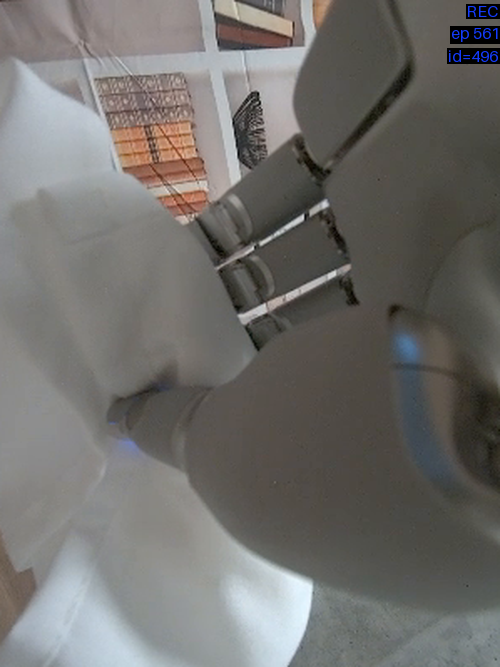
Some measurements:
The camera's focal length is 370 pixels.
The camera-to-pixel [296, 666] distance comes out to 77cm.
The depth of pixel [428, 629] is 79cm.
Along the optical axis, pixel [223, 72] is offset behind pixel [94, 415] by 40cm.
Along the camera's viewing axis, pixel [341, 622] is 83cm out.
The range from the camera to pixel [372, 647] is 78cm.
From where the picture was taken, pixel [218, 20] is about 49cm away.
